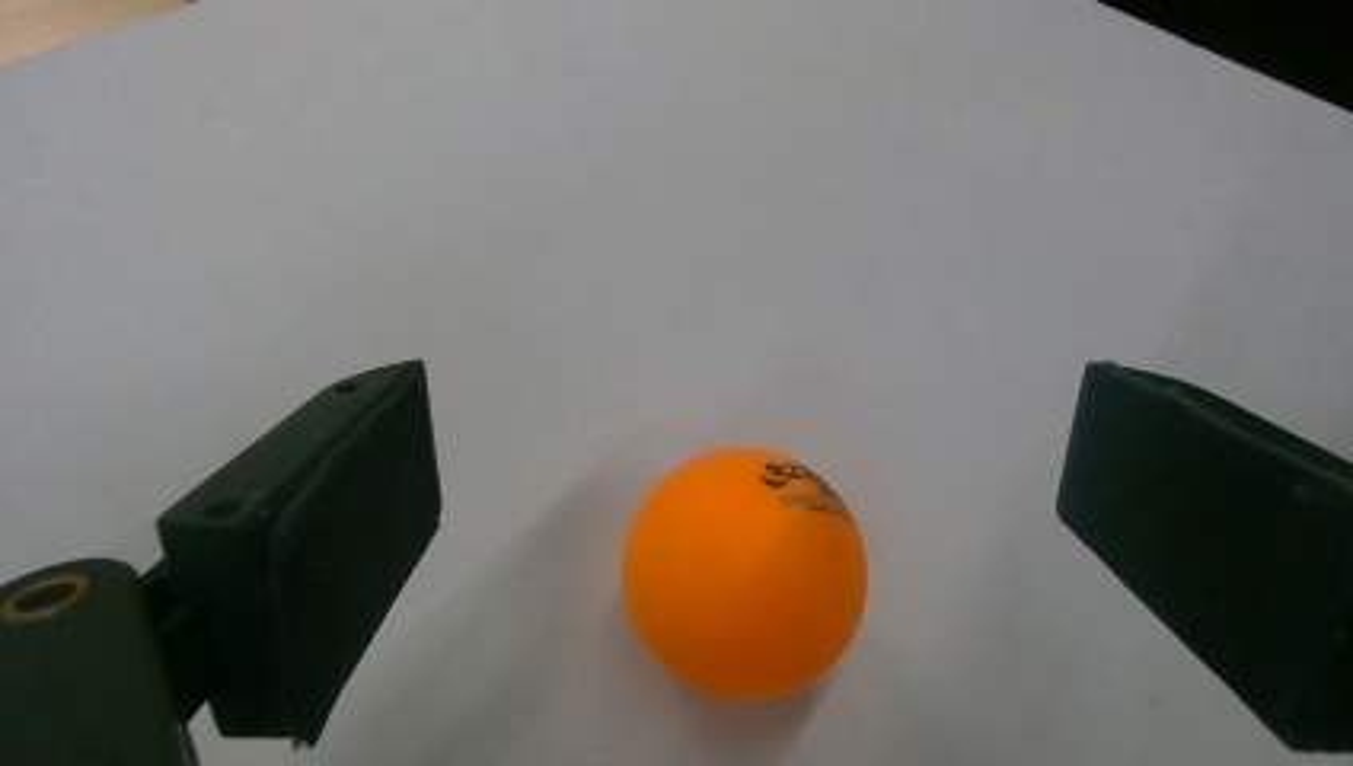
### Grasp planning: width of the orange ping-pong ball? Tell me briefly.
Best guess: 38 mm.

